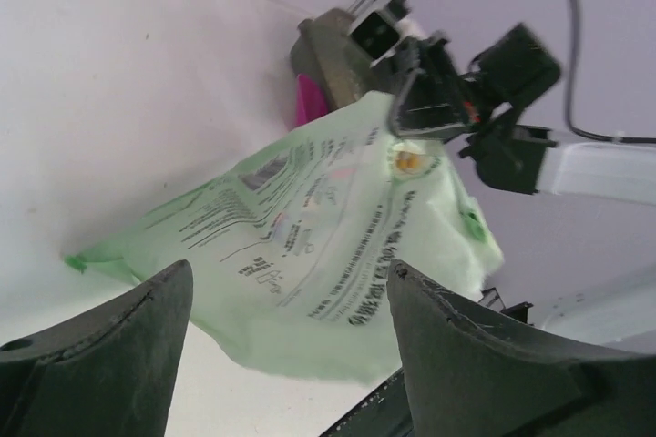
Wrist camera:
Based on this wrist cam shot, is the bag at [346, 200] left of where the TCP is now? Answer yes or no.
No
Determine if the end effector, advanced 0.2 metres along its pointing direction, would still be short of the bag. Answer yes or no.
No
